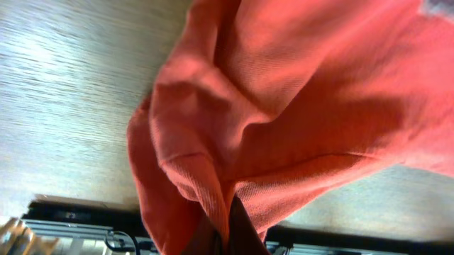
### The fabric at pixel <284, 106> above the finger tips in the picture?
Yes.

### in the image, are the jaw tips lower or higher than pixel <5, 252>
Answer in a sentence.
In the image, the jaw tips appear higher than pixel <5, 252>.

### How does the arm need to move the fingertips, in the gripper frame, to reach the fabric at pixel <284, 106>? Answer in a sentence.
It's 3.8 cm to the right, 1.9 cm up and 7.0 cm forward.

